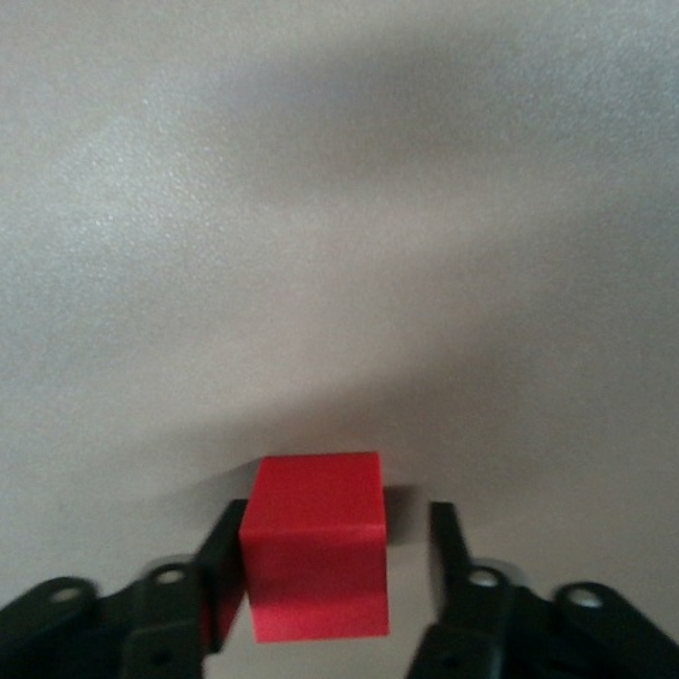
The red cube is approximately 3.4 centimetres in width.
